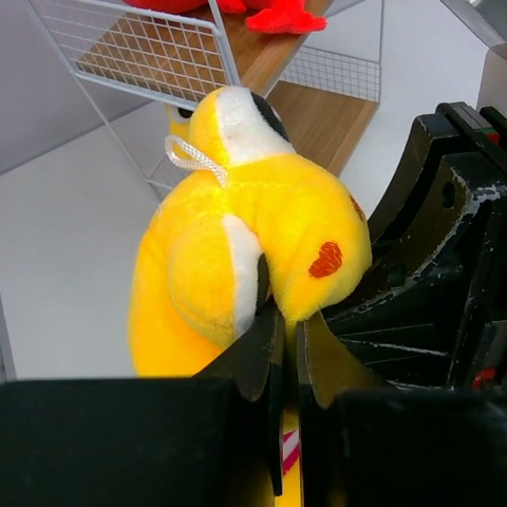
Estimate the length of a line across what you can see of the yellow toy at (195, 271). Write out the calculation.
Real span ≈ 8.8 cm
Edge pixels: (129, 334), (312, 163)
Span in the image = sqrt((312 - 129)^2 + (334 - 163)^2) = 250 px
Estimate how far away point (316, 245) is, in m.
0.123
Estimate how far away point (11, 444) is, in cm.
3.1
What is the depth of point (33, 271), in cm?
57.2
